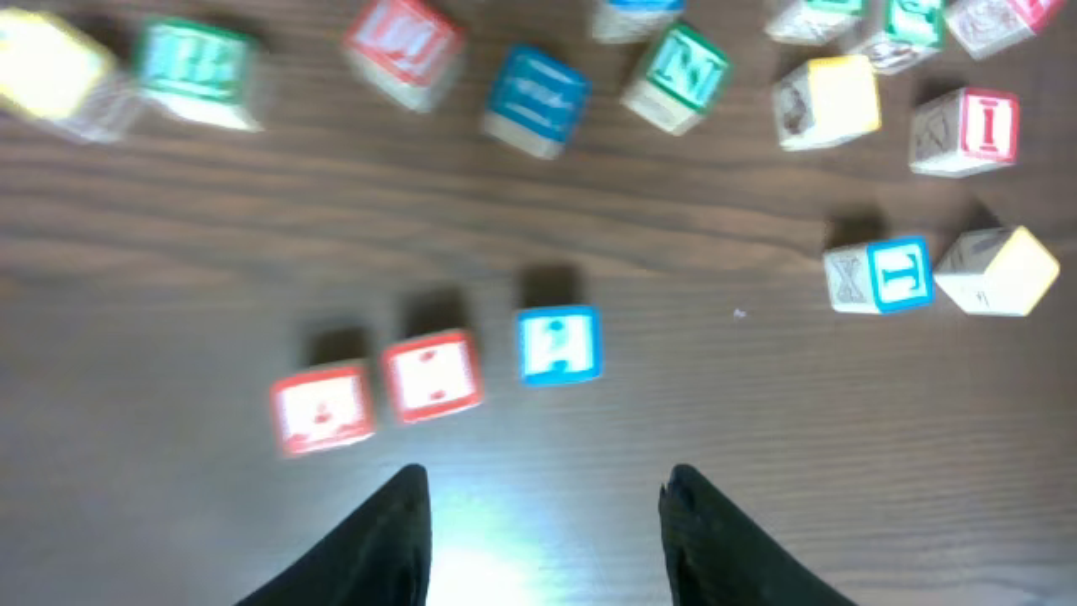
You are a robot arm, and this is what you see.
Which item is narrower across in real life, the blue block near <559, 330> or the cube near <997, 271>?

the blue block

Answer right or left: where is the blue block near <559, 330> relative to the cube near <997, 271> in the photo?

left

